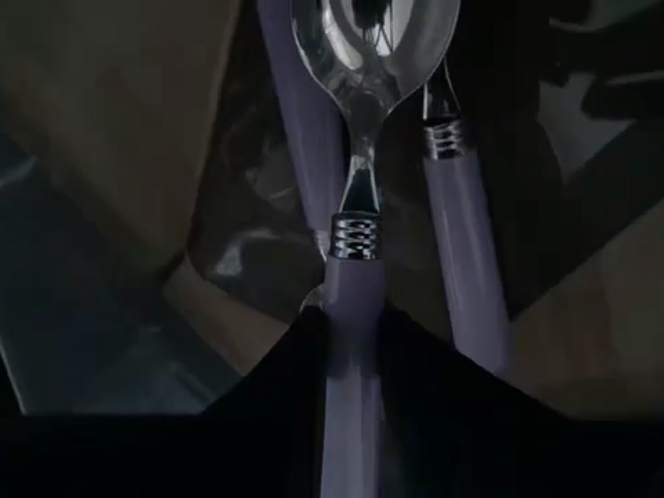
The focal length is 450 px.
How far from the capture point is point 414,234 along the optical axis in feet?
0.487

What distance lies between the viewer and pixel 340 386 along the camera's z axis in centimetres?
9.8

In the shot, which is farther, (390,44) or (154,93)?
(154,93)

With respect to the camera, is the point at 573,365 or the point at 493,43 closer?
the point at 493,43

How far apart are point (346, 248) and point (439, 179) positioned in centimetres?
4.7

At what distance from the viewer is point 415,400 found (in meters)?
0.077

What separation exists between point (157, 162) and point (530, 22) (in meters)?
0.123

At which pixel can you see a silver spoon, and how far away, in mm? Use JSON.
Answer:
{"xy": [361, 83], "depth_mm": 90}

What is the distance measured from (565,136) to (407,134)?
4.0cm

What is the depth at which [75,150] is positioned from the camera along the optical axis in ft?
0.539

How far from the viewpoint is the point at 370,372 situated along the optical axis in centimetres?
9.8

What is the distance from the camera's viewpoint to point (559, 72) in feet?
0.351

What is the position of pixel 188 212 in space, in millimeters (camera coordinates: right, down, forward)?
(-55, -14, 170)

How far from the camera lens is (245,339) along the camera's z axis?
0.217 meters

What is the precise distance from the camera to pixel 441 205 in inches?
5.19

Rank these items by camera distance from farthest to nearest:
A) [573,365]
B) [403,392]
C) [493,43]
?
[573,365] → [493,43] → [403,392]

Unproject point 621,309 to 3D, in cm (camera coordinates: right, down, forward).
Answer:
(9.5, 2.0, 14.9)

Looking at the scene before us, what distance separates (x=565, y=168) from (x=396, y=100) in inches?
2.33
